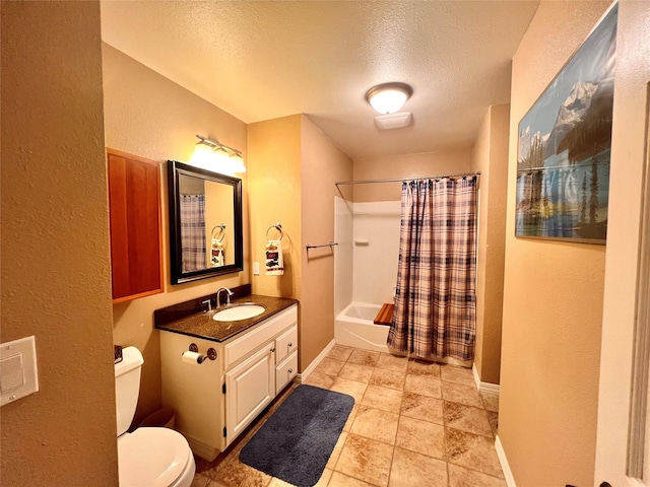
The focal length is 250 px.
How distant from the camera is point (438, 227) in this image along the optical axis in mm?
2713

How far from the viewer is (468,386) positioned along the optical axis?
229 cm

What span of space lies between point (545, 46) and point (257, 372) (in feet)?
7.81

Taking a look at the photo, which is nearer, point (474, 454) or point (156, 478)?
point (156, 478)

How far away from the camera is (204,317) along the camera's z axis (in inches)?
71.5

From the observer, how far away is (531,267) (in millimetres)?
1147

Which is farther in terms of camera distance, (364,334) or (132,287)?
(364,334)

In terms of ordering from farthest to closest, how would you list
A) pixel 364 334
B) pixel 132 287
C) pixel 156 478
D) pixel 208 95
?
pixel 364 334
pixel 208 95
pixel 132 287
pixel 156 478

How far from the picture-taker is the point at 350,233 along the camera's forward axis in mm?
3611

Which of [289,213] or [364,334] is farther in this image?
[364,334]

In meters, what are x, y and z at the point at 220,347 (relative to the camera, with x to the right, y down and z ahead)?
(-0.62, 0.62, 1.46)

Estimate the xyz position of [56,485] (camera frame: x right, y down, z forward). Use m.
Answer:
(-0.62, 0.56, 0.57)

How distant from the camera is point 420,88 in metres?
1.82

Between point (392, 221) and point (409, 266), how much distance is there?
2.76ft

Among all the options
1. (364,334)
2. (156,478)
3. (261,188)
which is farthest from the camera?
(364,334)

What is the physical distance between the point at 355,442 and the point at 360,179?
300 centimetres

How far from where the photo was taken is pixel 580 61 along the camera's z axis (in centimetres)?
79

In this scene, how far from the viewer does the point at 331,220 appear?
291 centimetres

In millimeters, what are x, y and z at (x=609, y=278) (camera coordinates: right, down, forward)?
(586, 72, 509)

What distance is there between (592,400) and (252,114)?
2601mm

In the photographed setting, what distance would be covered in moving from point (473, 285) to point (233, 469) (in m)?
2.52

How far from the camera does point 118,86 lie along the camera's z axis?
1424mm

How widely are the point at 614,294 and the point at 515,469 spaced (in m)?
1.43
